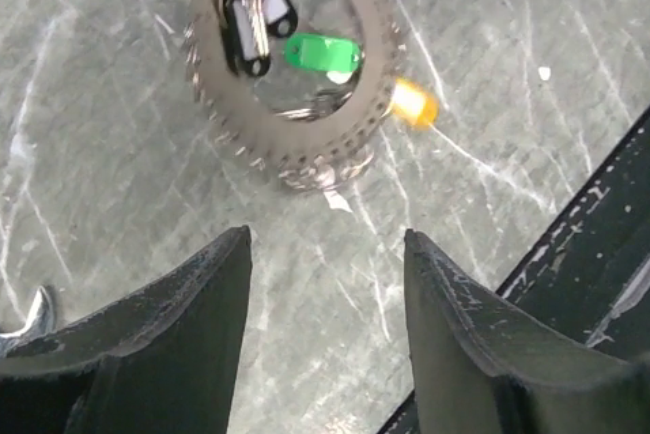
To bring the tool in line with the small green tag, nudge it left.
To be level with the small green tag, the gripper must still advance 21.6 centimeters.
